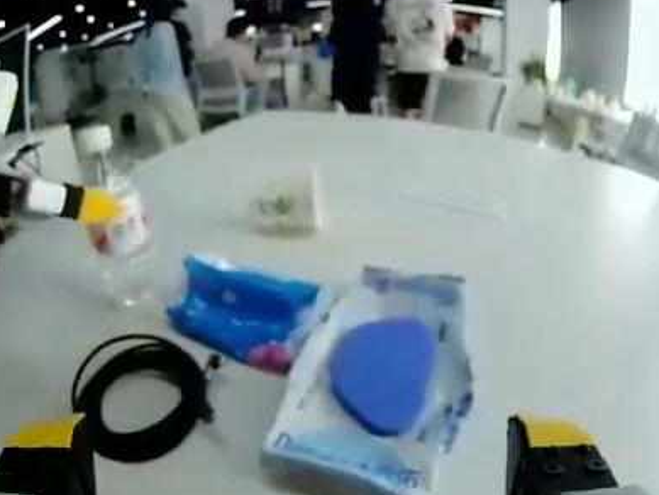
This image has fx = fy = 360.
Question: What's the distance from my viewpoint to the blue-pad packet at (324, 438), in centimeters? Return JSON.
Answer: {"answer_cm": 20.0}

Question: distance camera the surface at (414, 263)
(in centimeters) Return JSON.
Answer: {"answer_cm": 38.4}

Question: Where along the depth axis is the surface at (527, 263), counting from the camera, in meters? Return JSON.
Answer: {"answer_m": 0.384}

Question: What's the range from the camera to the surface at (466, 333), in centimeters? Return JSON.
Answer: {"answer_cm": 29.2}

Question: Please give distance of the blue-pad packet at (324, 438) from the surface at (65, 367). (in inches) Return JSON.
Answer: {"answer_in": 9.2}

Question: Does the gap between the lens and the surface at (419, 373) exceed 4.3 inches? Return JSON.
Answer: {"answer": true}

